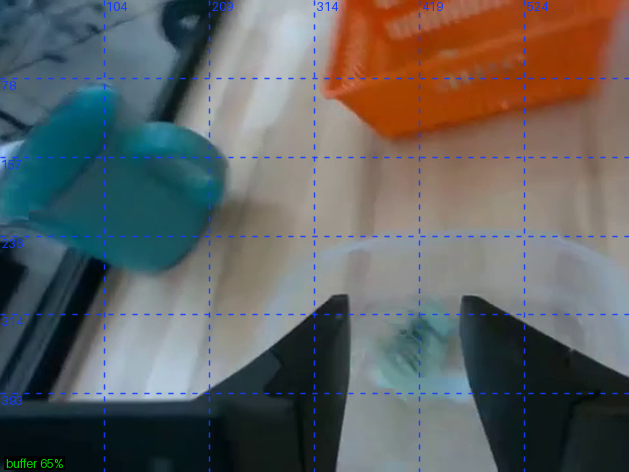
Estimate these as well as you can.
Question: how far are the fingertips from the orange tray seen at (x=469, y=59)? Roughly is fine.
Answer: approximately 148 millimeters

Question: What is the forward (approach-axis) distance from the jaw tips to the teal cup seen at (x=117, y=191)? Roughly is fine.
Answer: approximately 155 millimeters

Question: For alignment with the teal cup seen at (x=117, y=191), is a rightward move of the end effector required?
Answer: no

